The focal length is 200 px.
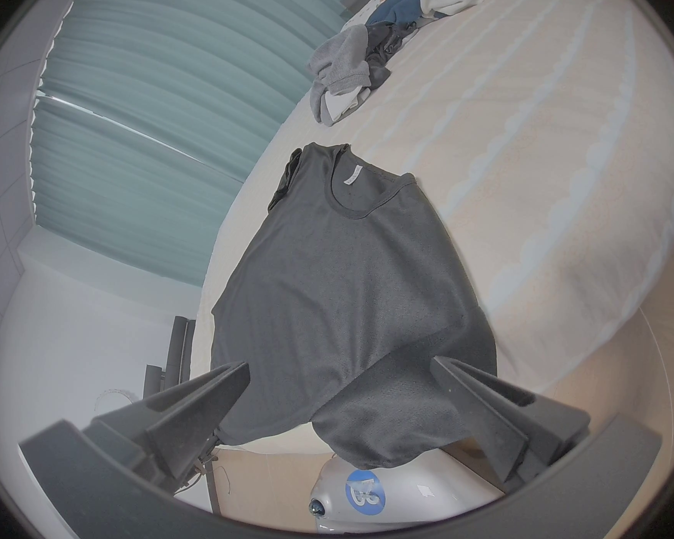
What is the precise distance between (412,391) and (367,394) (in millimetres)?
40

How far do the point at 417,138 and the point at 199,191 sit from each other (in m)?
1.899

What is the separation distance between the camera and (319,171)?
0.336 m

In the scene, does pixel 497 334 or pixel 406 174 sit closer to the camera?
pixel 497 334

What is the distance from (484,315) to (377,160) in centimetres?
21.5

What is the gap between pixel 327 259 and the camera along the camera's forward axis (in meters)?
0.243

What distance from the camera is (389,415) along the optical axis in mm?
121

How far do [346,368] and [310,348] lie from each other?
6.3cm

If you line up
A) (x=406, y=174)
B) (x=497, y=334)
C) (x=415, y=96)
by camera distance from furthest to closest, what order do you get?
(x=415, y=96)
(x=406, y=174)
(x=497, y=334)

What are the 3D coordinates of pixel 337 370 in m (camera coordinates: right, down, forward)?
(0.001, 0.094, 0.174)

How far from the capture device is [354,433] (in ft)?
0.451

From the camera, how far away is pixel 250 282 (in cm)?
41.6

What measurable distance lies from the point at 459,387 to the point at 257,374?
30.2cm

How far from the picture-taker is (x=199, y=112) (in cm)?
101.9

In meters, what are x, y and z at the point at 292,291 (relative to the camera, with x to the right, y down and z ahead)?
(-0.063, 0.032, 0.278)

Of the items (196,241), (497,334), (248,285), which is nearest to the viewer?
(497,334)

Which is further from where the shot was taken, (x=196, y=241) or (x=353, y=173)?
(x=196, y=241)

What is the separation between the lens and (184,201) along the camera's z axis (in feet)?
4.853

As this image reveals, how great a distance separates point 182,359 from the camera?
5.390 ft

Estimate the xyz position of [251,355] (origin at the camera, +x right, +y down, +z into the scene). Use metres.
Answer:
(-0.147, 0.149, 0.312)

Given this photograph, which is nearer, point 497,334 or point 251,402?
point 497,334

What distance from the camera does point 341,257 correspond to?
224 mm

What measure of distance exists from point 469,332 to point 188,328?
2.583 metres
